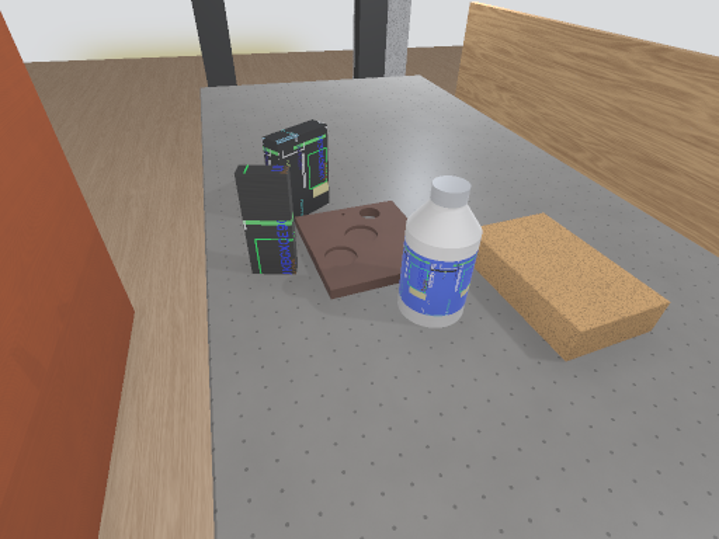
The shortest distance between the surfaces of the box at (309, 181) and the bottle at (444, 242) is 7 in.
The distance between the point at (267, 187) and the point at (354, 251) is 5 in.
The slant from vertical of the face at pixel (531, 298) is 1°.
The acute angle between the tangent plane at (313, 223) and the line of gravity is 90°.
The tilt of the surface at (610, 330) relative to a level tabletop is 89°.
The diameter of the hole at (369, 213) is 1 in.
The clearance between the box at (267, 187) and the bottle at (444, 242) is 4 in.
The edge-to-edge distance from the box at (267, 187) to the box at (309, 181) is 3 in.
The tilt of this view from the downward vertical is 51°.
